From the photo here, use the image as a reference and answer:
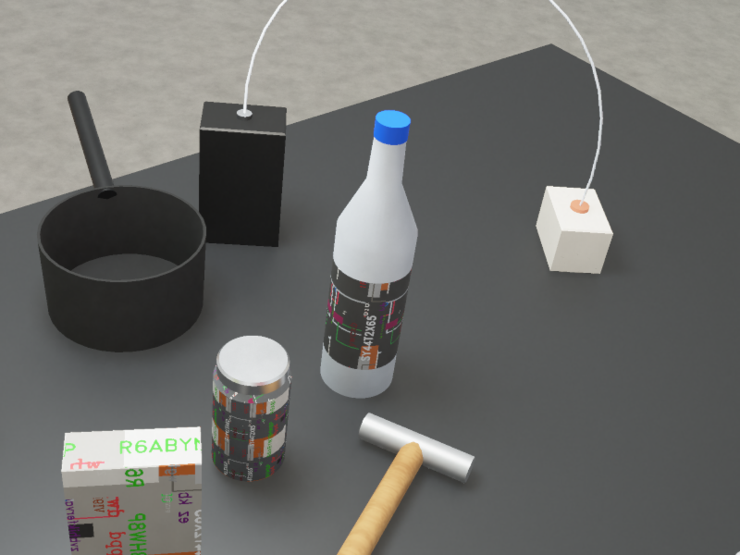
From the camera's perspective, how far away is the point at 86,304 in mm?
974

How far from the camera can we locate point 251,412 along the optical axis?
837 mm

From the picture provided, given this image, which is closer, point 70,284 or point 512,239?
point 70,284

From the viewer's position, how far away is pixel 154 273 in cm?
111.2

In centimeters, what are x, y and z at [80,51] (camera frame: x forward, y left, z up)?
(301.1, 88.7, 69.2)

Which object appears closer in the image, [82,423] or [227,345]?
[227,345]

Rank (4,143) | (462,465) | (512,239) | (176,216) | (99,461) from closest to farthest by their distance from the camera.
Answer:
(99,461) → (462,465) → (176,216) → (512,239) → (4,143)

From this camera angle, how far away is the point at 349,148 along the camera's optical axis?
138.2cm

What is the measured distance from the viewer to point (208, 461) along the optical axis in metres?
0.914

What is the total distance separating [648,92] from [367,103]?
2004 mm

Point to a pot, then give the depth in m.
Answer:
(120, 251), 1.129 m

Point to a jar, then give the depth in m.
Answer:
(250, 408), 0.834 m

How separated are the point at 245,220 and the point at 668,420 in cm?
52.1

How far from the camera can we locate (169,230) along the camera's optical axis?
1107mm

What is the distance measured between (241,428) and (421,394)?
0.761 ft

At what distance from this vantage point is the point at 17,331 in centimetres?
101.9

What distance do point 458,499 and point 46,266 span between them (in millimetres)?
463

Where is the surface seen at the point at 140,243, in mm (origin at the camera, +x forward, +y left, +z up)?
(1127, 263, 39)

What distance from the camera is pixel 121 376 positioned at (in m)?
0.986
